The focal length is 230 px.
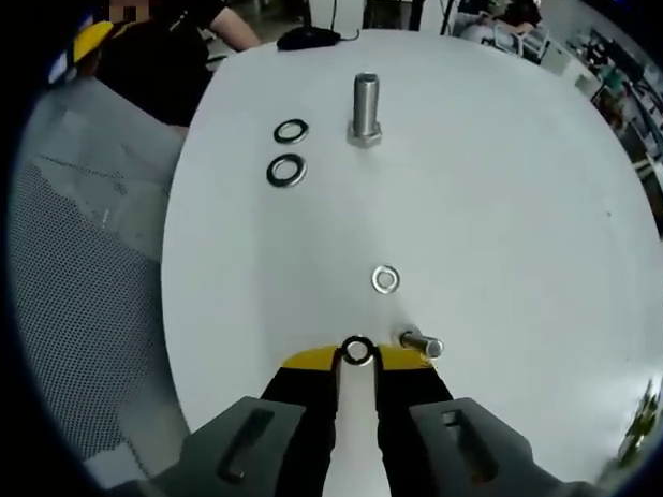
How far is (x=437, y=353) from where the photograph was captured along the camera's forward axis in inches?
3.25

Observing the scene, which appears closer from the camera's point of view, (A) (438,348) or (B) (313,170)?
(A) (438,348)

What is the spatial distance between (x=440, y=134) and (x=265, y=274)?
212 mm

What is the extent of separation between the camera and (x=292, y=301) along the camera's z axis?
157mm

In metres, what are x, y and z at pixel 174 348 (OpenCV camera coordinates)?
(-0.143, 0.089, 0.153)

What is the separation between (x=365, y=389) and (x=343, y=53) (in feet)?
1.419

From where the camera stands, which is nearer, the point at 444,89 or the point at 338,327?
the point at 338,327

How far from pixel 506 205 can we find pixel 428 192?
84 millimetres

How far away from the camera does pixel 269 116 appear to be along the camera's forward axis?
0.219 metres

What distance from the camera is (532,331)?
12.8cm

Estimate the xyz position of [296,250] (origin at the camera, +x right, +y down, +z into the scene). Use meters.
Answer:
(-0.026, 0.002, 0.168)

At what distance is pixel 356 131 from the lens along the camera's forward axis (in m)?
0.181

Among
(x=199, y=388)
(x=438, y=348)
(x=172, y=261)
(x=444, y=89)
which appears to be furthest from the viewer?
(x=444, y=89)

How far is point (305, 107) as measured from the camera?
0.217 meters

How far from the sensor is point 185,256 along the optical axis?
0.581ft

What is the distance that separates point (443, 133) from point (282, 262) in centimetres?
20.1

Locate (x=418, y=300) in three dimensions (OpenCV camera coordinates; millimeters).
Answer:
(61, 37, 149)

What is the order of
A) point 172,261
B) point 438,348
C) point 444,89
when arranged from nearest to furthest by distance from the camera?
point 438,348 < point 172,261 < point 444,89

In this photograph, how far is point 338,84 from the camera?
22.9 centimetres

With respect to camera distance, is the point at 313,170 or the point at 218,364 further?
the point at 313,170

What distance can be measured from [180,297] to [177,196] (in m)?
0.109

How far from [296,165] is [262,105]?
12.1 centimetres

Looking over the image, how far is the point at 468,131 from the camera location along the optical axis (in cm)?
19.3
